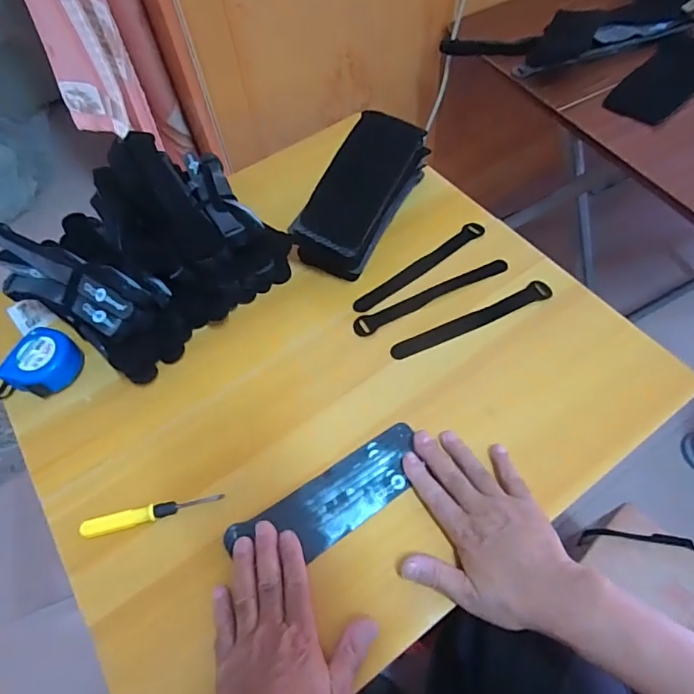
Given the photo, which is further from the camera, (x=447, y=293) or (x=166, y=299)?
(x=447, y=293)

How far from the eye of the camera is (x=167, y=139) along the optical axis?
2.756 ft

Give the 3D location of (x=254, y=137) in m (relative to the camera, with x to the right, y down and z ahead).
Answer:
(-0.144, -0.328, 0.777)

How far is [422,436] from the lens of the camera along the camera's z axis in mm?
472

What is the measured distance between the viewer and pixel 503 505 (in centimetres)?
42.4

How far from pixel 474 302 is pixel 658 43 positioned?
528 mm

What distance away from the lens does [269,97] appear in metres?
0.752

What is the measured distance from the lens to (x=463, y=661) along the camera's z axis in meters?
0.515

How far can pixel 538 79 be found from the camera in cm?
75.9

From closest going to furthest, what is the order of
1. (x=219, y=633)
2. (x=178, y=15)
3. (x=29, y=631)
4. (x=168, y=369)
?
(x=219, y=633) < (x=168, y=369) < (x=178, y=15) < (x=29, y=631)

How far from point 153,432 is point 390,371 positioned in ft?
0.833

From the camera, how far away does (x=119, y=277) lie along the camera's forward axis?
1.617 ft

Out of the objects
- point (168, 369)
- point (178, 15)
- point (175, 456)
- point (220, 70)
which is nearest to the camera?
point (175, 456)

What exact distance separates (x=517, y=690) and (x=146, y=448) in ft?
1.440

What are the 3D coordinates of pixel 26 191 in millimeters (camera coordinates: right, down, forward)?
(-903, -437, 1394)

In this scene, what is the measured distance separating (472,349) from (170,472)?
0.335 metres

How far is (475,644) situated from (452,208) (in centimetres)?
50.5

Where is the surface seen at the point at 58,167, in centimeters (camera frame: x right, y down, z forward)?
(-90.3, -56.2, 154.7)

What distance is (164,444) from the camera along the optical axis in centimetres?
50.2

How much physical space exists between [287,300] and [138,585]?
12.91 inches

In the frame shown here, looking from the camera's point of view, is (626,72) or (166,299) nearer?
(166,299)

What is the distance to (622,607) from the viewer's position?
0.347 m

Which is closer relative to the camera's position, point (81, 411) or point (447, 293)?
point (81, 411)
